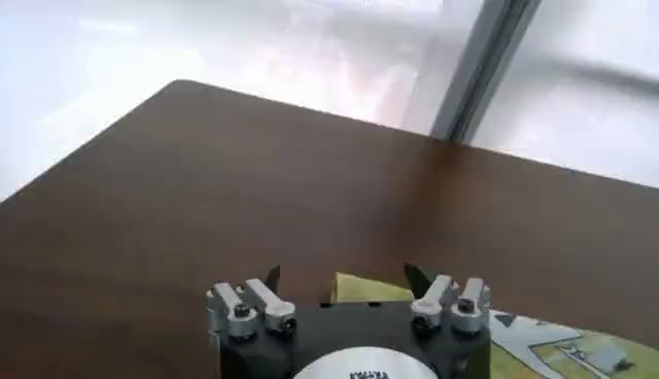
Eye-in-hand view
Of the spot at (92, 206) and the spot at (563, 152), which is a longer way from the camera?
the spot at (563, 152)

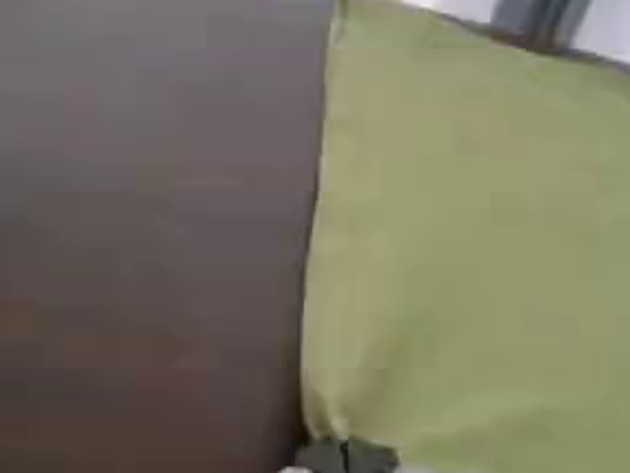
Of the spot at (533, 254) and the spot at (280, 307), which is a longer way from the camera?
the spot at (533, 254)

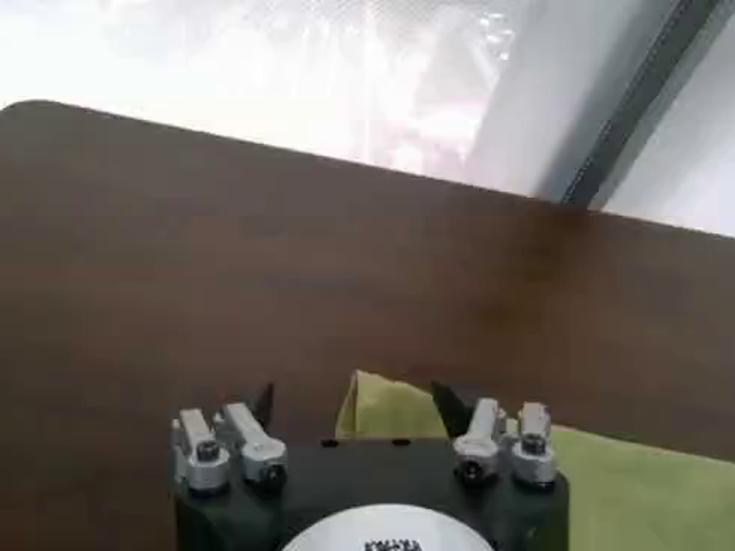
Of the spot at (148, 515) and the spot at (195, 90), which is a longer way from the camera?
the spot at (195, 90)

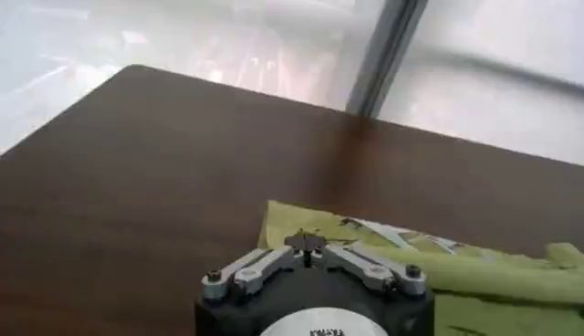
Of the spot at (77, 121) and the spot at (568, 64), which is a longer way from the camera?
the spot at (568, 64)

